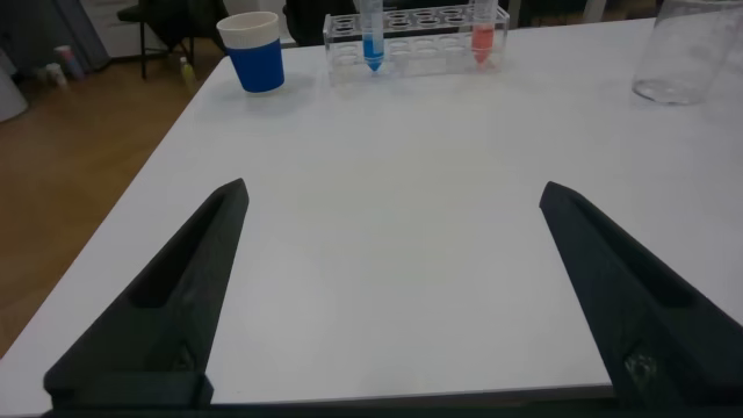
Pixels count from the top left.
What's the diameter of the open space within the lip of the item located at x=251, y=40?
Roughly 6.7 cm.

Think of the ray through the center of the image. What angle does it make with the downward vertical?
Roughly 47 degrees.

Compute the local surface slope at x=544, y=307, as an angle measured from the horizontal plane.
Roughly 0 degrees.

